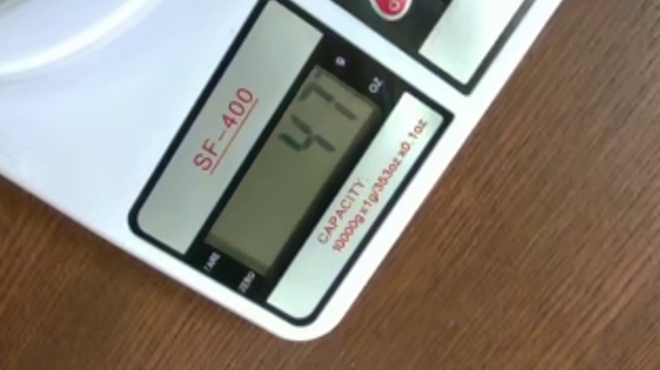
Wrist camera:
1. How far is the display from where the picture was taken (cm)?
~16.9 cm
2. Would the display go between two walls 4 cm apart?
yes
3. So how far away from us is the white scale in this picture (cm)?
~16.5 cm
4. What's the length of the vector from the white scale located at 238,87 to the display located at 331,114 (cm)?
~2.4 cm
